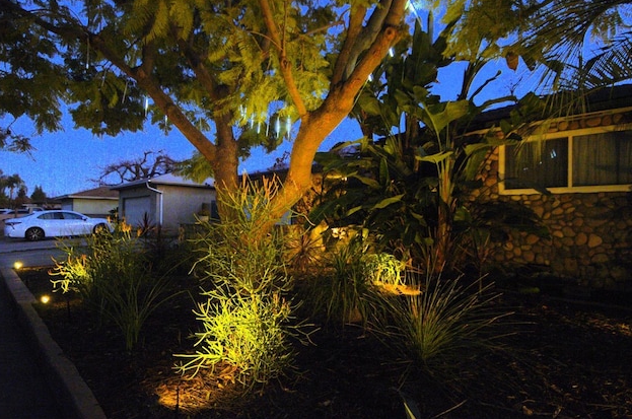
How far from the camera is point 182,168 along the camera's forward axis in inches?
532

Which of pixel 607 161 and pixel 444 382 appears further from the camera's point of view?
pixel 607 161

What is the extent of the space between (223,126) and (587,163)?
6.99 m

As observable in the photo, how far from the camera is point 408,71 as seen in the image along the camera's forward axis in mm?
7645

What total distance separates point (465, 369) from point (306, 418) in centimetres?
135

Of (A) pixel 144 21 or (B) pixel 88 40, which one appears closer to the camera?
(A) pixel 144 21

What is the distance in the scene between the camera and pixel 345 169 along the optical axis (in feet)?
24.3

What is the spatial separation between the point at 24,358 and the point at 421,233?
548cm

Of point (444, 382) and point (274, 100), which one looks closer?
point (444, 382)

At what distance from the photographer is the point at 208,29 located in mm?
7335

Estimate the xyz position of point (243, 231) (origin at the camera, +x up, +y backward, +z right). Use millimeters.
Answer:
(-214, -4172, -691)

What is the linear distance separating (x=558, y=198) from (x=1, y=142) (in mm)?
13303

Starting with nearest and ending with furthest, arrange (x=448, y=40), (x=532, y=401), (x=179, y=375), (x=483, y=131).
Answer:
1. (x=532, y=401)
2. (x=179, y=375)
3. (x=448, y=40)
4. (x=483, y=131)

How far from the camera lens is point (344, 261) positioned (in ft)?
16.6

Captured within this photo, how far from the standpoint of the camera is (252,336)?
3449 mm

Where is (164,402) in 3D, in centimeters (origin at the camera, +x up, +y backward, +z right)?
(-143, -323, -112)

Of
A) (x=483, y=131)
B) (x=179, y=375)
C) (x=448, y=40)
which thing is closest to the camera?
(x=179, y=375)

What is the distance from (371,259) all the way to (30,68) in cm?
938

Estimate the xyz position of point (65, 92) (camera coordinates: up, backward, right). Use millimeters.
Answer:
(2772, -10322, -5955)

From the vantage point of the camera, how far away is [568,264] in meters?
7.12

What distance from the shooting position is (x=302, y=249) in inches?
238

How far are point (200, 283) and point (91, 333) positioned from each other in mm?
1957

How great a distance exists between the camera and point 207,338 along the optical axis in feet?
13.6
